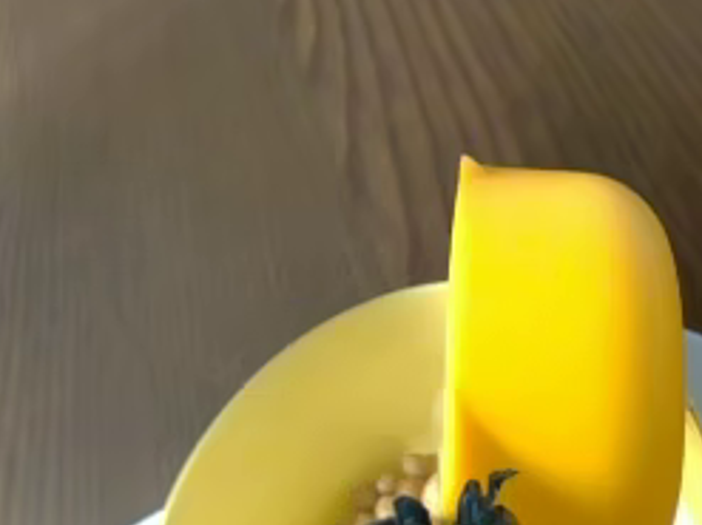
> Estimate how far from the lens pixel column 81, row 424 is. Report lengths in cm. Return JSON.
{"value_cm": 35.7}
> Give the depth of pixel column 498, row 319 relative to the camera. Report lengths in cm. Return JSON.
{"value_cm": 11.1}
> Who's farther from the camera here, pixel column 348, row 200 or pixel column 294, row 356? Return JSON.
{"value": "pixel column 348, row 200"}
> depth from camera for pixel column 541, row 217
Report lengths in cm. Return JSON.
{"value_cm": 11.9}
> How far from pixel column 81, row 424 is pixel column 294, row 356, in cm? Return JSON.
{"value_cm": 17.4}
